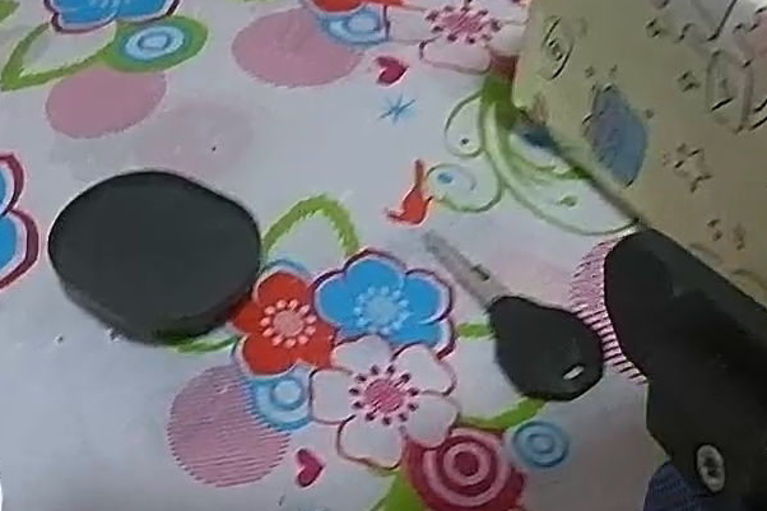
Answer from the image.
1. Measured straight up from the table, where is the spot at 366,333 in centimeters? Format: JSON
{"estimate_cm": 0.0}
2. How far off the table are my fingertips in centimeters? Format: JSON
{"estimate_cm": 7.0}
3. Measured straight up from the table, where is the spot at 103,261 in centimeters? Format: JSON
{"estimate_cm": 1.5}
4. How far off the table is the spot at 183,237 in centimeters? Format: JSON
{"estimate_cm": 1.6}
